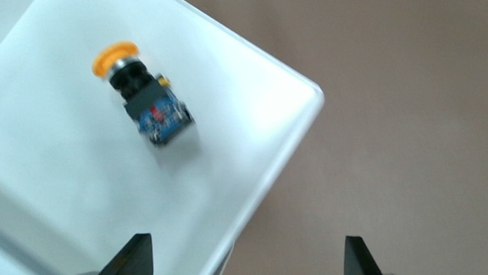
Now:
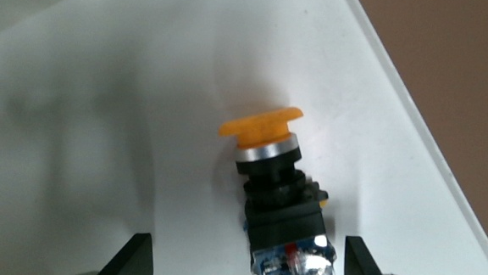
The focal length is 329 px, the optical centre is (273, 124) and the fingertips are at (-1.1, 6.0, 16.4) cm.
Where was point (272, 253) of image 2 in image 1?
[145, 116]
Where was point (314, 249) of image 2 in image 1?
[165, 103]
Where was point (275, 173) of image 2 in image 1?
[128, 76]
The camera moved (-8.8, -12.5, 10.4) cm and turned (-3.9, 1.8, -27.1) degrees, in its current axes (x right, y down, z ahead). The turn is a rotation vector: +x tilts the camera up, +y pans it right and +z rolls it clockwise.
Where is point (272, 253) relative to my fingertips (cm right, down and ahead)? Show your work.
Match in image 1: (145, 116)
Lens distortion: small
With the camera's turn undone = (145, 116) rotated by (3.9, -1.8, 27.1) degrees = (155, 33)
Shift in y = 33 - 253 = -220 px
Pixels from centre = 33 - 124 = -91 px
Depth = (focal length · move down - pixels from centre · move ahead) / shift = (329 · (-12.5) - (-91) · 10.4) / (-220) = (-4112.5 - (-946.4)) / (-220) = -3166.1 / (-220) = 14.4 cm
Right of the camera = (x - centre x) · depth / focal length = (272 - 273) · 14.4 / 329 = 0.0 cm
Down from the camera = (y - centre y) · depth / focal length = (253 - 124) · 14.4 / 329 = 5.6 cm
From the fingertips = (right, down, depth) - fingertips = (0.0, 5.6, 14.4) - (-1.1, 6.0, 16.4) = (1.1, -0.4, -2.0) cm
If I closed now, would that point be between the fingertips? yes
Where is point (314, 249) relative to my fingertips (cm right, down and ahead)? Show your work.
Match in image 1: (165, 103)
Lens distortion: small
With the camera's turn undone = (165, 103) rotated by (3.9, -1.8, 27.1) degrees = (180, 30)
Shift in y = 30 - 249 = -219 px
Pixels from centre = 30 - 124 = -94 px
Depth = (focal length · move down - pixels from centre · move ahead) / shift = (329 · (-12.5) - (-94) · 10.4) / (-219) = (-4112.5 - (-977.6)) / (-219) = -3134.9 / (-219) = 14.3 cm
Right of the camera = (x - centre x) · depth / focal length = (314 - 273) · 14.3 / 329 = 1.8 cm
Down from the camera = (y - centre y) · depth / focal length = (249 - 124) · 14.3 / 329 = 5.4 cm
From the fingertips = (right, down, depth) - fingertips = (1.8, 5.4, 14.3) - (-1.1, 6.0, 16.4) = (2.9, -0.6, -2.1) cm
If I closed now, would that point be between the fingertips? maybe
